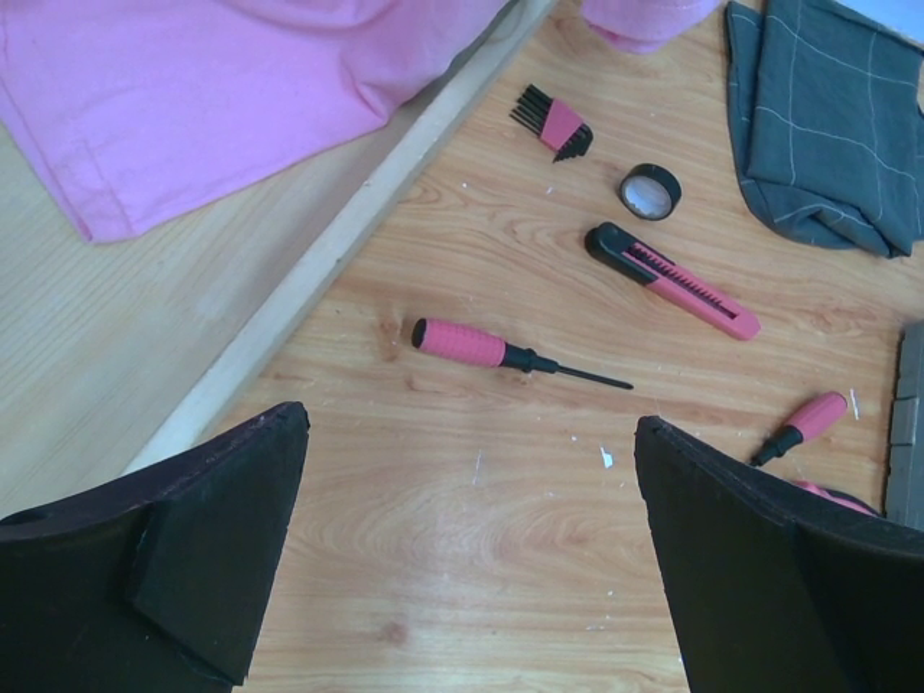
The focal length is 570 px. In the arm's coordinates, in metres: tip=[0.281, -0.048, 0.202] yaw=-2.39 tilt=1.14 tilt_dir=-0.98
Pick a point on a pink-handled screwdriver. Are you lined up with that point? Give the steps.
Pink-handled screwdriver: pixel (456, 342)
Going straight down, the gripper lands at: (357, 454)
Error right in the image ≈ 0.050 m
Error up in the image ≈ 0.067 m
Image right, in the arm's axes = (cos(yaw), sin(yaw)) = (cos(-2.39), sin(-2.39)) = (-0.731, -0.683)
Image up, in the arm's axes = (-sin(yaw), cos(yaw)) = (0.683, -0.731)
Move = error right × image right + error up × image up = 0.050 × (-0.731, -0.683) + 0.067 × (0.683, -0.731) = (0.009, -0.083) m
Goal = tip + move = (0.281, -0.048) + (0.009, -0.083) = (0.290, -0.131) m
Length of the move = √(0.009² + (-0.083)²) = 0.083 m
Lined up (within 0.02 m)? 0.083 ≥ 0.02, so no
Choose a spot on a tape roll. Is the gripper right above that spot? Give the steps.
Tape roll: pixel (650, 188)
Going straight down, the gripper lands at: (357, 454)
Error right in the image ≈ 0.188 m
Error up in the image ≈ 0.194 m
Image right, in the arm's axes = (cos(yaw), sin(yaw)) = (cos(-2.39), sin(-2.39)) = (-0.731, -0.683)
Image up, in the arm's axes = (-sin(yaw), cos(yaw)) = (0.683, -0.731)
Move = error right × image right + error up × image up = 0.188 × (-0.731, -0.683) + 0.194 × (0.683, -0.731) = (-0.005, -0.270) m
Goal = tip + move = (0.281, -0.048) + (-0.005, -0.270) = (0.276, -0.318) m
Length of the move = √((-0.005)² + (-0.270)²) = 0.270 m
Lined up (within 0.02 m)? 0.270 ≥ 0.02, so no
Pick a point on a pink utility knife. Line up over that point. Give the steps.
Pink utility knife: pixel (614, 246)
Going straight down, the gripper lands at: (357, 454)
Error right in the image ≈ 0.163 m
Error up in the image ≈ 0.150 m
Image right, in the arm's axes = (cos(yaw), sin(yaw)) = (cos(-2.39), sin(-2.39)) = (-0.731, -0.683)
Image up, in the arm's axes = (-sin(yaw), cos(yaw)) = (0.683, -0.731)
Move = error right × image right + error up × image up = 0.163 × (-0.731, -0.683) + 0.150 × (0.683, -0.731) = (-0.017, -0.221) m
Goal = tip + move = (0.281, -0.048) + (-0.017, -0.221) = (0.264, -0.269) m
Length of the move = √((-0.017)² + (-0.221)²) = 0.222 m
Lined up before moving (within 0.02 m)? 0.222 ≥ 0.02, so no
